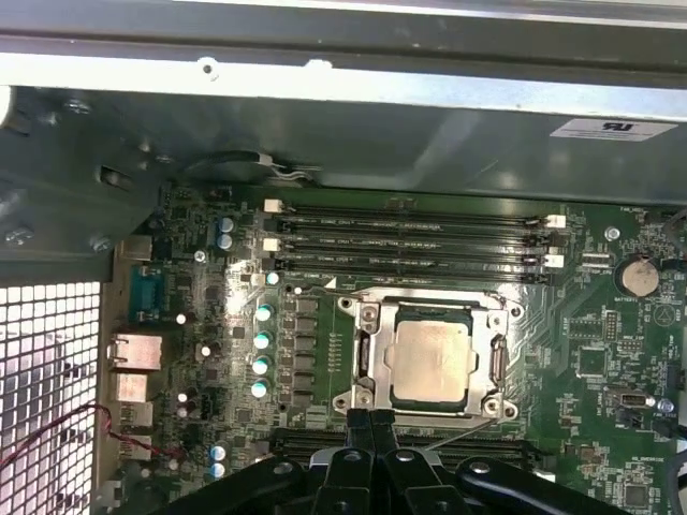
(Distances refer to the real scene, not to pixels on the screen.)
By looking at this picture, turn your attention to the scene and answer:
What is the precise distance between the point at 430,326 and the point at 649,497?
159 millimetres

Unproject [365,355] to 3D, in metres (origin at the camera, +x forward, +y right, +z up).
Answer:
(0.232, 0.013, -0.051)

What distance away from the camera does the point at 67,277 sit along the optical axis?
0.573 feet

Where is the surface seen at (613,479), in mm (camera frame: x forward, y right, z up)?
(236, 153, -122)

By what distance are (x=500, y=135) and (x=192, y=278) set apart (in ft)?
0.569

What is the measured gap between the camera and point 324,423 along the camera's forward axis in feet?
0.774

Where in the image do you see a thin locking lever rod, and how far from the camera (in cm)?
(462, 432), 23.4 cm

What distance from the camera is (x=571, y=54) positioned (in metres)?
0.086

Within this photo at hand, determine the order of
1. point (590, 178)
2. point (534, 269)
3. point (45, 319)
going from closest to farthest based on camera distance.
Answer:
point (45, 319)
point (590, 178)
point (534, 269)

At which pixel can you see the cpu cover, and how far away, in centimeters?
[367,355], 23.1 centimeters

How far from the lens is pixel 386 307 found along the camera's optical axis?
23.0 cm

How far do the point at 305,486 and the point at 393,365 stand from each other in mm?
131

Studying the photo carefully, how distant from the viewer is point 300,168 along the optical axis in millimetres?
215

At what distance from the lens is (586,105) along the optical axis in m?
0.088

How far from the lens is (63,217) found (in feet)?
0.454

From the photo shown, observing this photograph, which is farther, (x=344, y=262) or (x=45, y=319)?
(x=344, y=262)

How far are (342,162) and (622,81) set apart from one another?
122 mm

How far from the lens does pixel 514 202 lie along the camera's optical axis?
233 millimetres

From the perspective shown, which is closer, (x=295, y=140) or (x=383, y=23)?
(x=383, y=23)
